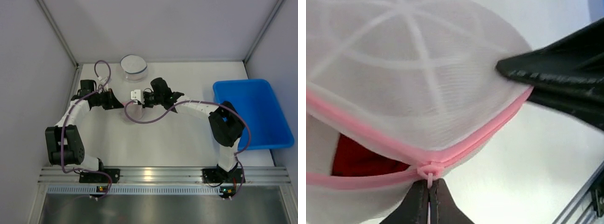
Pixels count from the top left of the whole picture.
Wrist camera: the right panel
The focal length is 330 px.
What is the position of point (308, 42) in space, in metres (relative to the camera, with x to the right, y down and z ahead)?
(-0.076, -0.036, 0.168)

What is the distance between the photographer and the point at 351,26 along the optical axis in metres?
0.18

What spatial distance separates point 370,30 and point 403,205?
0.10 metres

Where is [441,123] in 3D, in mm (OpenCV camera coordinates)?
(-6, 5, 144)

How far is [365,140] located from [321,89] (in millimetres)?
35

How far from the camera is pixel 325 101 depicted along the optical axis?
139mm

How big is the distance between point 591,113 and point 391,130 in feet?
0.34

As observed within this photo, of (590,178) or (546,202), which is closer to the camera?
(546,202)

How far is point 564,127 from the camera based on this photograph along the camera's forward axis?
50.0 centimetres

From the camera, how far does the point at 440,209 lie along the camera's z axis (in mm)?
101

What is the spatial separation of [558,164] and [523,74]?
0.35 meters

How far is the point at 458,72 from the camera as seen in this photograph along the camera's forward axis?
16.7 cm

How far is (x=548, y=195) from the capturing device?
48.1cm

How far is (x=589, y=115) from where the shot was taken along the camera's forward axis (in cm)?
17.4

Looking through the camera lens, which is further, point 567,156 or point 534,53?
point 567,156

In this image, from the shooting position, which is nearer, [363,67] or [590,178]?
[363,67]

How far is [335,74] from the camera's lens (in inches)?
6.03

